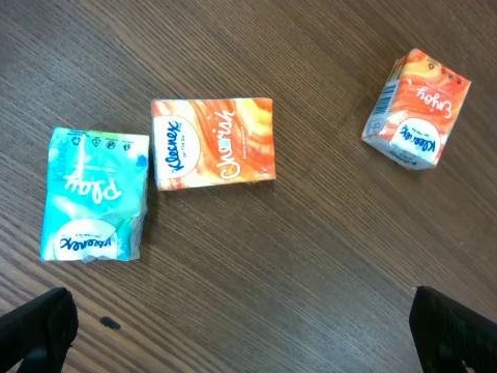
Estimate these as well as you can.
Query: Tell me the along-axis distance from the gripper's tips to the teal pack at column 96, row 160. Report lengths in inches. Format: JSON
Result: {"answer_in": 3.6}
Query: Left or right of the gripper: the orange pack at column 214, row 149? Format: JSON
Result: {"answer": "left"}
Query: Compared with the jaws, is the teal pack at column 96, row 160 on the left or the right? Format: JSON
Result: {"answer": "left"}
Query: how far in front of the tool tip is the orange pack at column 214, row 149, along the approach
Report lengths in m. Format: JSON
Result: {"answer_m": 0.116}
